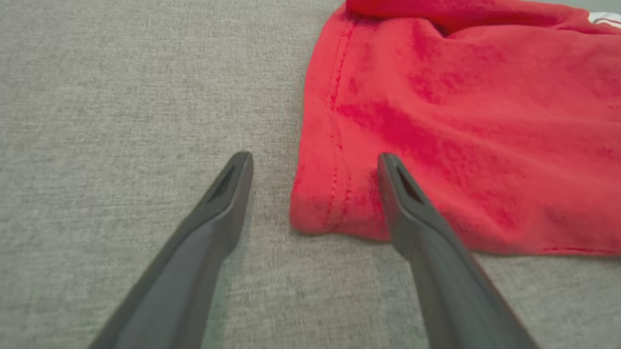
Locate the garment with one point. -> (503, 117)
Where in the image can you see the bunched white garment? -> not in the image
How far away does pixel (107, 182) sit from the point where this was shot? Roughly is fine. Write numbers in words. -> ten centimetres
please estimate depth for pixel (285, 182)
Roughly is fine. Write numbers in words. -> eleven centimetres
